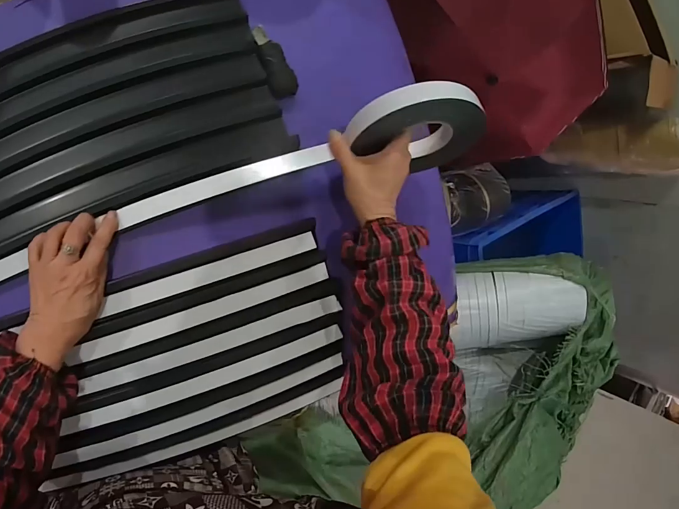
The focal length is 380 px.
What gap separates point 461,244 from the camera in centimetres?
110.1

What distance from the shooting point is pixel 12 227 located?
0.26 meters

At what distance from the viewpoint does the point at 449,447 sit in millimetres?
271

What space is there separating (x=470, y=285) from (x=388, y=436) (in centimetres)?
56.6

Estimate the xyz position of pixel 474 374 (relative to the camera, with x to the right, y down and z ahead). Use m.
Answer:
(0.398, 0.324, 1.003)

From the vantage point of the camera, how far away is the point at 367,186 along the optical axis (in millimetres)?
385

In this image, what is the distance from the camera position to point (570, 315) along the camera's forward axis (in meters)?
0.74

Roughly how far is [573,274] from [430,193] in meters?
0.47

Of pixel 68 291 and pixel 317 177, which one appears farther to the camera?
pixel 317 177

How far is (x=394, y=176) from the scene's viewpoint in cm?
38.8

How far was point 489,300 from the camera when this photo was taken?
31.13 inches

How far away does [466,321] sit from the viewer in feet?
2.60

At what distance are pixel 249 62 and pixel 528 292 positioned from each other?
2.304ft

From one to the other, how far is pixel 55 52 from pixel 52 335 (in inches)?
11.39

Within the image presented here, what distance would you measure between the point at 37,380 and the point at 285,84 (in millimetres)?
392

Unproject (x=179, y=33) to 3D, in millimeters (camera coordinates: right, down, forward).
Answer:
(-153, -240, 331)

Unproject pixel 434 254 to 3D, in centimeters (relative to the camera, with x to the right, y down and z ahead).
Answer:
(14.1, -0.1, 54.9)

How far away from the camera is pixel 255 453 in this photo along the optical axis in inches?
36.67

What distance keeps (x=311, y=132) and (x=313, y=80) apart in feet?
0.22
